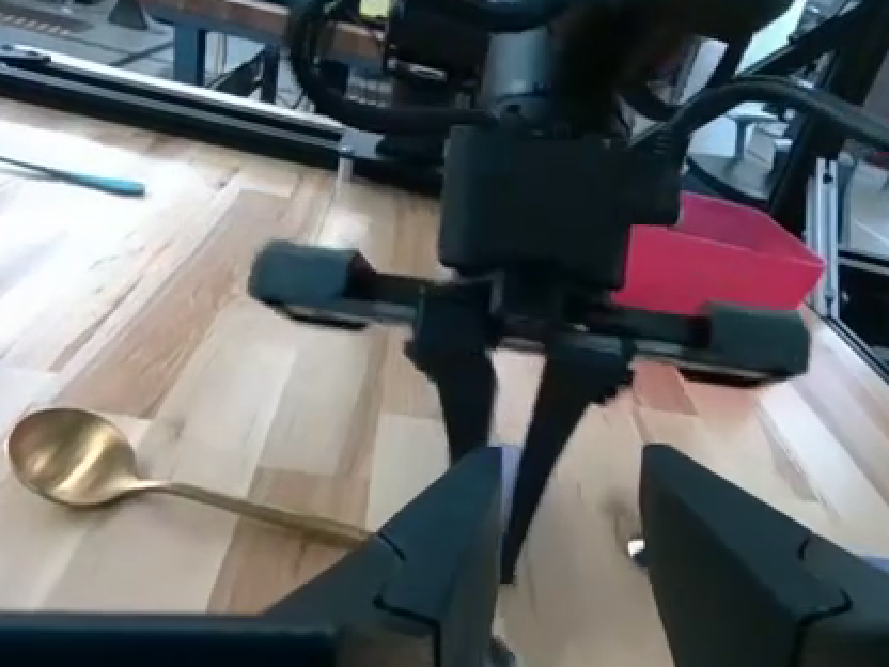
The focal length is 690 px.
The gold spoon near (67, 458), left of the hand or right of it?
Left.
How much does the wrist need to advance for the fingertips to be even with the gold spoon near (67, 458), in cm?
11.2 cm.
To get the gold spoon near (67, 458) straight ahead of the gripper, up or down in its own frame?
Down.
